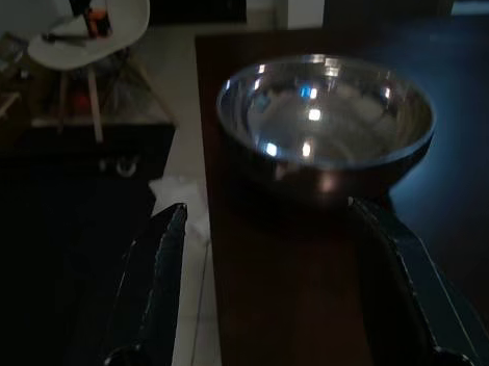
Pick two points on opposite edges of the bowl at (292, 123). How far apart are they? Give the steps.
Real size: about 15.4 cm
Opposite edges: (218, 111), (428, 147)
Apparent size = sqrt((428 - 218)^2 + (147 - 111)^2) = 213 px
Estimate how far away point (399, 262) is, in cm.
7.8
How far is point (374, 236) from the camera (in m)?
0.089
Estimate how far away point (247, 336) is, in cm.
26.3
